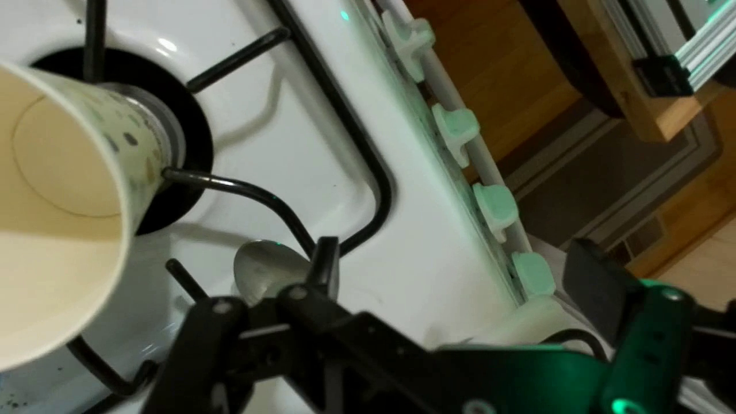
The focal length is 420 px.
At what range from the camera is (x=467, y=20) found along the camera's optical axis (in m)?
1.104

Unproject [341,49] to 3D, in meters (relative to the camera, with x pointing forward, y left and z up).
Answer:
(0.214, 0.015, 0.081)

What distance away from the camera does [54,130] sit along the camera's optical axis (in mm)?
188

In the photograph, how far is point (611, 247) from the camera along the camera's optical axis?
138.9 centimetres

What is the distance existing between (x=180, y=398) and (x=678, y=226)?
1.749m

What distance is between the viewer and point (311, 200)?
252mm

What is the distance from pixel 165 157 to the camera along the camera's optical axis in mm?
204

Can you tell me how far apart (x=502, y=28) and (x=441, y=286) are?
3.446 feet

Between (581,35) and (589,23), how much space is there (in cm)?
1.5

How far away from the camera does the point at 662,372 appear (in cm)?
7.9

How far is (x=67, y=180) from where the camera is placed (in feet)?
0.633

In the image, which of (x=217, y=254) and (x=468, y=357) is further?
(x=217, y=254)

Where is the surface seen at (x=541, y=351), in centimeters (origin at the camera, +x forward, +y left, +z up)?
(9.6, -3.9, -3.3)

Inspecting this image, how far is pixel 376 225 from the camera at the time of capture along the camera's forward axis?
247 millimetres

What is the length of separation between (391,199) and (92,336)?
18.9cm

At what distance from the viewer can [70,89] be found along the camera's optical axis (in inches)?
4.31

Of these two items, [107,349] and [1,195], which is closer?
[1,195]

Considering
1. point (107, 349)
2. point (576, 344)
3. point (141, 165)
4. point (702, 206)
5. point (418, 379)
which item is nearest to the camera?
point (418, 379)

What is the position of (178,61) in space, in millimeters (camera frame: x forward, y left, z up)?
(217, 99, 75)

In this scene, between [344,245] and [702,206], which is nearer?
[344,245]

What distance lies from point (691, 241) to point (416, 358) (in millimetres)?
1795

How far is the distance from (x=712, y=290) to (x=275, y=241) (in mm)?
1598

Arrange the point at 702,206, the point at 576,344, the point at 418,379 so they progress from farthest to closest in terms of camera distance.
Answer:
the point at 702,206 → the point at 576,344 → the point at 418,379
